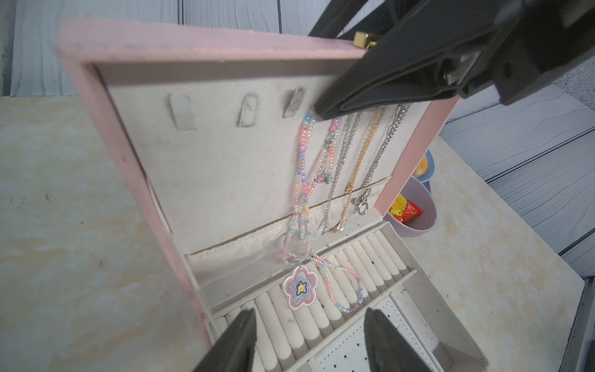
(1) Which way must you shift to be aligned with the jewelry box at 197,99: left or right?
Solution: left
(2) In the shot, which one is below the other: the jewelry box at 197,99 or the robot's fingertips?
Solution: the robot's fingertips
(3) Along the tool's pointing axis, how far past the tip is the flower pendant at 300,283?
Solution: about 7.9 cm
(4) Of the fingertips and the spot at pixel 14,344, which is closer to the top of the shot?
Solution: the fingertips
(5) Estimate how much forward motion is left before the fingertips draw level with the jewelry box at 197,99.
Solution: about 2.6 cm
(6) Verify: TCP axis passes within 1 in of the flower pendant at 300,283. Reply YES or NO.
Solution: NO
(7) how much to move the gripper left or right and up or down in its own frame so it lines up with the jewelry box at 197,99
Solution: left 4.2 cm; up 8.3 cm
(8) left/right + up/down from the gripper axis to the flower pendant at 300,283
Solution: left 0.3 cm; down 7.1 cm
